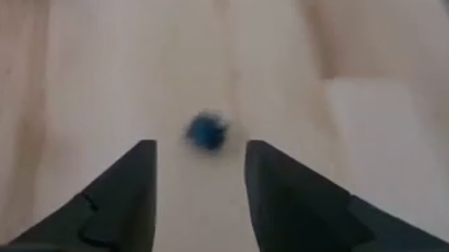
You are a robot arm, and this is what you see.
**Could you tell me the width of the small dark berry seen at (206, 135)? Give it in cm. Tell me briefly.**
About 1.5 centimeters, judging by the image.

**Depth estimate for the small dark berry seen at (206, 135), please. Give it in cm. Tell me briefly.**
16.8 centimeters or so.

